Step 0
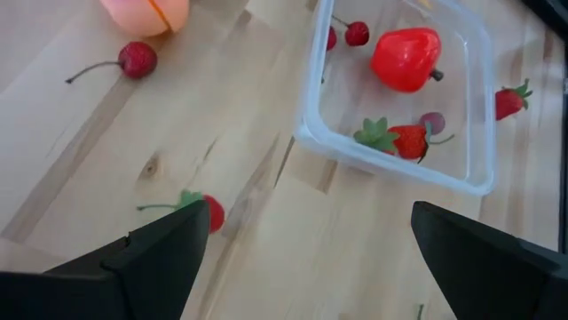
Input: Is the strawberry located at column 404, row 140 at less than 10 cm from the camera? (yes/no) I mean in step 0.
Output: No.
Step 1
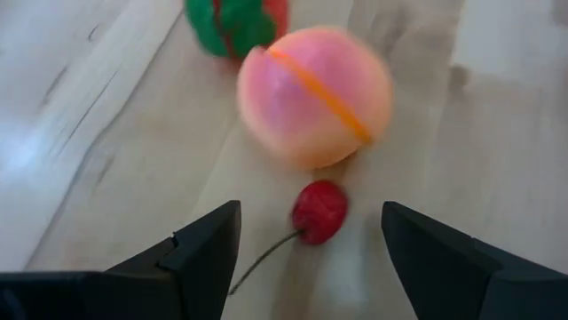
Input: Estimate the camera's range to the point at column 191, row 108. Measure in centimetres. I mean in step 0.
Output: 20.9 cm.
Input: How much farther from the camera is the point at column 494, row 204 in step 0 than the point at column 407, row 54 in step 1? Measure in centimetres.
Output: 17.6 cm.
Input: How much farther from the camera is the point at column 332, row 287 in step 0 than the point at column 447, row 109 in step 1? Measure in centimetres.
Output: 9.1 cm.
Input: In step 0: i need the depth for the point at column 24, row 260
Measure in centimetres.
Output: 15.7 cm.
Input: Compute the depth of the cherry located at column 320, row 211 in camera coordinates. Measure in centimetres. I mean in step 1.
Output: 10.4 cm.
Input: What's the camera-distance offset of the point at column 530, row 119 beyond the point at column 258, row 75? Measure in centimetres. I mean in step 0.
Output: 14.8 cm.
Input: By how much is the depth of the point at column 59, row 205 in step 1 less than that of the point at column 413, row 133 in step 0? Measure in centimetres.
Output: 13.3 cm.
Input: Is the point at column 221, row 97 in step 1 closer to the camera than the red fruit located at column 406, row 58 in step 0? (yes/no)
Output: Yes.
